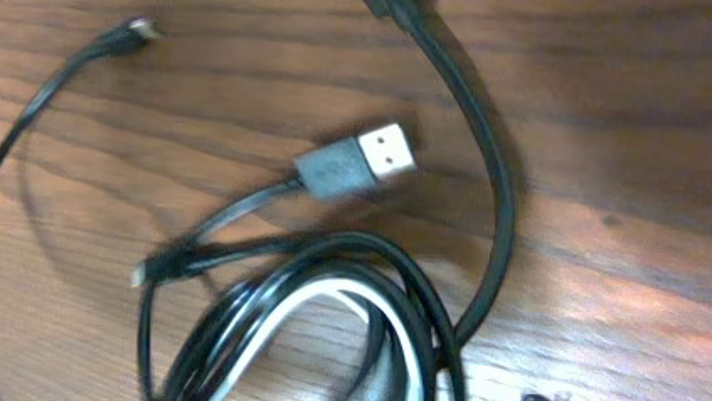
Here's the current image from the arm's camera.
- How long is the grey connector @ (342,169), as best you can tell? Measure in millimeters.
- 32 mm
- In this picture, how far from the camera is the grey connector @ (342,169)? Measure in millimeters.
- 160 mm
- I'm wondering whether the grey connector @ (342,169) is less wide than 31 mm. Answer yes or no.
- Yes
